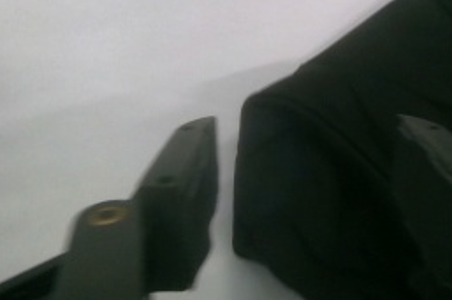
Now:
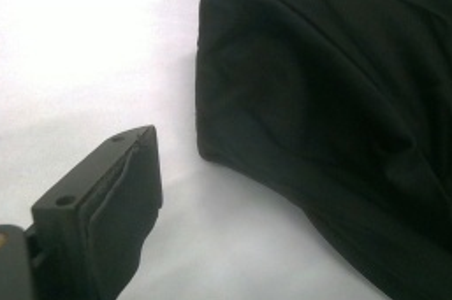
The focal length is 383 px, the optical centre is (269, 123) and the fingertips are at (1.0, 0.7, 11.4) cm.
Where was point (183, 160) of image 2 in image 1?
[219, 252]
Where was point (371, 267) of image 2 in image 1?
out of view
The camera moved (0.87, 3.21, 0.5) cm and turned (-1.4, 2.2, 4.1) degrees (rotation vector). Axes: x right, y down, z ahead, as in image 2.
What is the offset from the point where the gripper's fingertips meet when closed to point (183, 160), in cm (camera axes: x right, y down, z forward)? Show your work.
Same point in image 1: (219, 252)
Lens distortion: small
Without the rotation = (219, 252) rotated by (1.4, -2.2, -4.1) degrees = (213, 246)
Parallax in y = 246 - 160 = 86 px
Pixels from centre = 246 - 123 = 123 px
Depth = (focal length × move down - pixels from centre × move ahead) / parallax = (383 × 3.21 - 123 × 0.5) / 86 = (1229.43 - 61.5) / 86 = 1167.93 / 86 = 13.6 cm
Right of the camera = (x - centre x) × depth / focal length = (183 - 269) × 13.6 / 383 = -3.1 cm
Down from the camera = (y - centre y) × depth / focal length = (160 - 123) × 13.6 / 383 = 1.3 cm
From the fingertips = (right, down, depth) - fingertips = (-3.1, 1.3, 13.6) - (1.0, 0.7, 11.4) = (-4.1, 0.6, 2.2) cm
Between the fingers? no
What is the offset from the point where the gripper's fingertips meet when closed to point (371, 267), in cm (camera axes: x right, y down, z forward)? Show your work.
Same point in image 1: out of view, so can't triangulate
Estimated depth ≈ 12.5 cm
Right of the camera = (x - centre x) × depth / focal length = (371 - 269) × 12.5 / 383 = 3.3 cm
Down from the camera = (y - centre y) × depth / focal length = (267 - 123) × 12.5 / 383 = 4.7 cm
From the fingertips = (right, down, depth) - fingertips = (3.3, 4.7, 12.5) - (1.0, 0.7, 11.4) = (2.3, 4.0, 1.1) cm
Between the fingers? no
